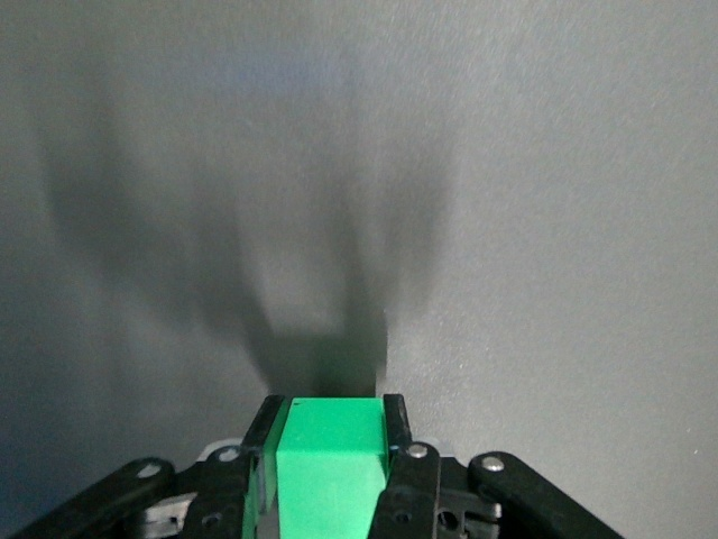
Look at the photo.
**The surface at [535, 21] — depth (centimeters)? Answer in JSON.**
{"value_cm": 14.1}

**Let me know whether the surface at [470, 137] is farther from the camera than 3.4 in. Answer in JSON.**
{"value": true}

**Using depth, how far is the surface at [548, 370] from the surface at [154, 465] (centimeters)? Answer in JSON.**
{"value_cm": 14.8}

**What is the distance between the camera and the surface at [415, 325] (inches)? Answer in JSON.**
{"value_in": 6.8}

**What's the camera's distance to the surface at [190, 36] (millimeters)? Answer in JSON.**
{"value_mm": 141}

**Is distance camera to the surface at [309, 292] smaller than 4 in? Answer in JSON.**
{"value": false}

